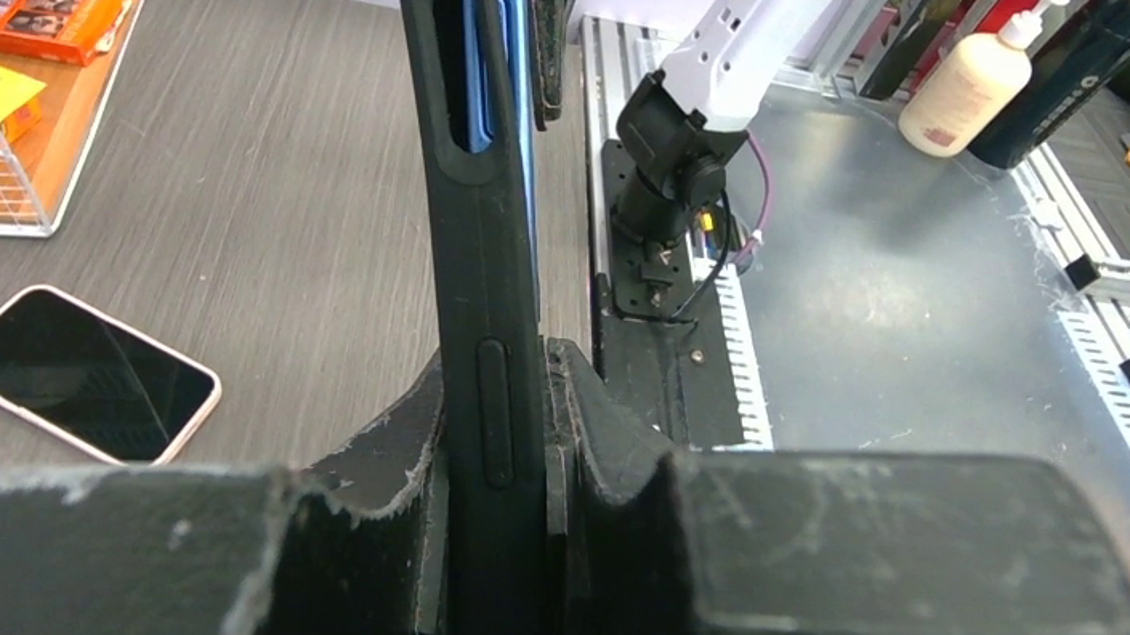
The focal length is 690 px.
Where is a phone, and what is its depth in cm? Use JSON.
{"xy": [56, 361], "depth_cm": 43.1}
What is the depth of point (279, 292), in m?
0.504
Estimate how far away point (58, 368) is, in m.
0.429
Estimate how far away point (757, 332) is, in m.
0.574
